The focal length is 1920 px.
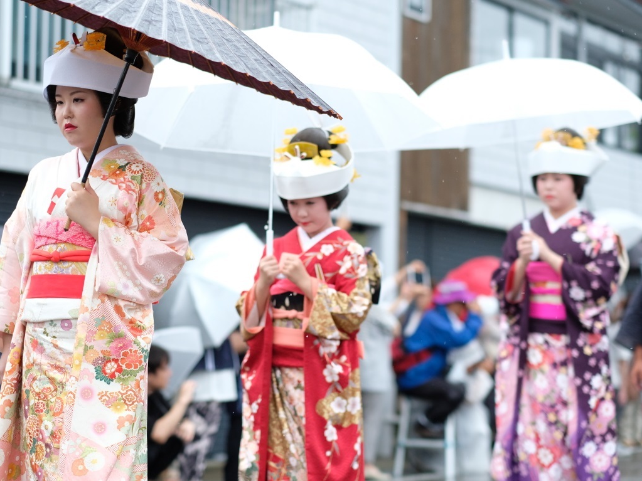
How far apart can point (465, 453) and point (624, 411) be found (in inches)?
219

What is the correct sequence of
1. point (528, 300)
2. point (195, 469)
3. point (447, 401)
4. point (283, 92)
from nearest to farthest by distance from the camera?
point (283, 92), point (528, 300), point (195, 469), point (447, 401)

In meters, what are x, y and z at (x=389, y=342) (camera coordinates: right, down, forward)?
(0.62, 0.93, 17.46)

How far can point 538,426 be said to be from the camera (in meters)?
10.8

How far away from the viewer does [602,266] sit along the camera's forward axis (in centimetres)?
1079

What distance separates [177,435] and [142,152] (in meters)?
5.20

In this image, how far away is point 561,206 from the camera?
11205 millimetres

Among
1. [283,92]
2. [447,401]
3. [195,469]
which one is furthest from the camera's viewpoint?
[447,401]

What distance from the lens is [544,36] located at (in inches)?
1189

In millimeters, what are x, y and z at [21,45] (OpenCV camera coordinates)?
(-2449, -1593, 15679)

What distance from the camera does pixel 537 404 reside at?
10.9m

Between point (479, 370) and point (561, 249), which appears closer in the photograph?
point (561, 249)

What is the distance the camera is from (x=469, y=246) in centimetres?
2720

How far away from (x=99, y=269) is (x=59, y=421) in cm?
53

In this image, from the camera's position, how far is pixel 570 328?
10.6 metres

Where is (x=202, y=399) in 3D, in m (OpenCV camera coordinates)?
(-0.80, 1.07, 12.94)

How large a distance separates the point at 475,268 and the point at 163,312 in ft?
27.2

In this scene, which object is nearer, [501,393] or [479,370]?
[501,393]

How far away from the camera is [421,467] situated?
19.0m

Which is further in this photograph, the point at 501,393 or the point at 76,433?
the point at 501,393

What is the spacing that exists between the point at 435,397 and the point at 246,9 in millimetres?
4884

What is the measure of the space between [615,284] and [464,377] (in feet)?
24.1

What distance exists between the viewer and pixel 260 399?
8.76 meters
